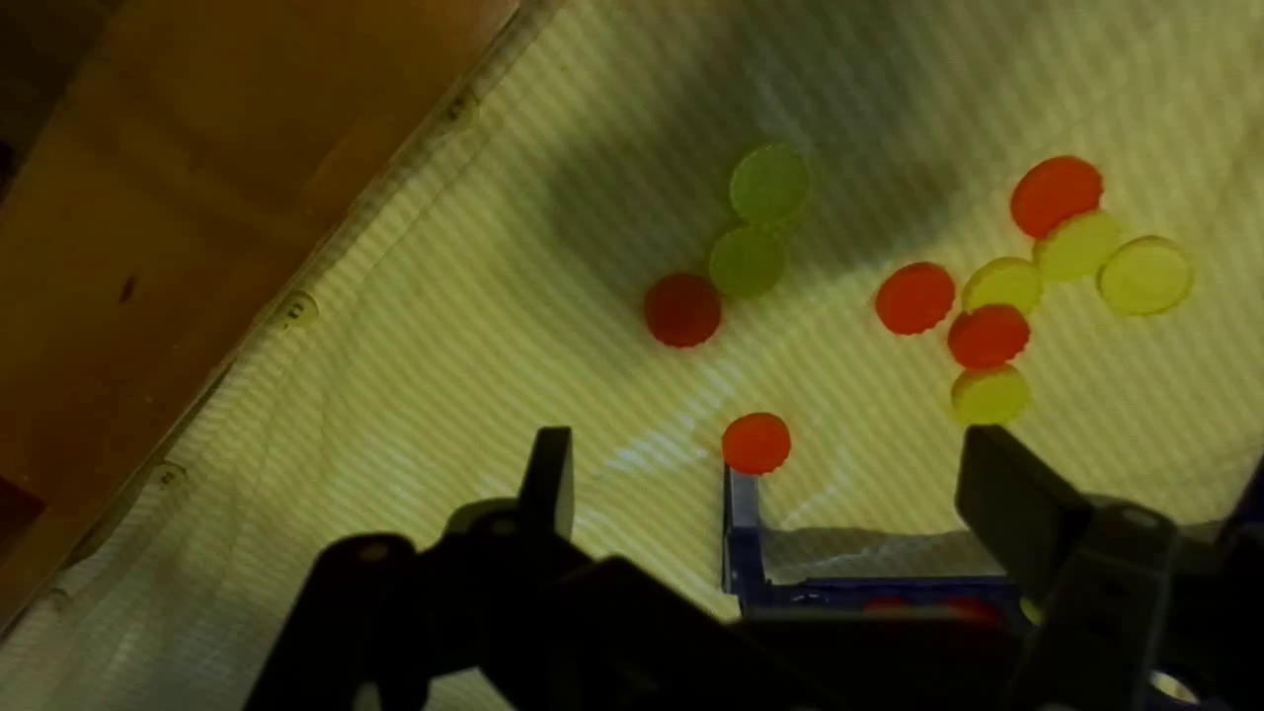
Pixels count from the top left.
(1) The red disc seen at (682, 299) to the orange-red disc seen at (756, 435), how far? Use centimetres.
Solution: Approximately 7.9 centimetres.
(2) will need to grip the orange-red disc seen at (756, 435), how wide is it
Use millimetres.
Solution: Approximately 32 millimetres.
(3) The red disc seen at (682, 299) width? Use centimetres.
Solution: Approximately 3.1 centimetres.
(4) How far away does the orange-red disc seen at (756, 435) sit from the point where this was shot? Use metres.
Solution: Approximately 0.335 metres.
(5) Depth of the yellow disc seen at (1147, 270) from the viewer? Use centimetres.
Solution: Approximately 28.5 centimetres.
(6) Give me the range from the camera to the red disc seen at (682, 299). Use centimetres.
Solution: Approximately 29.8 centimetres.
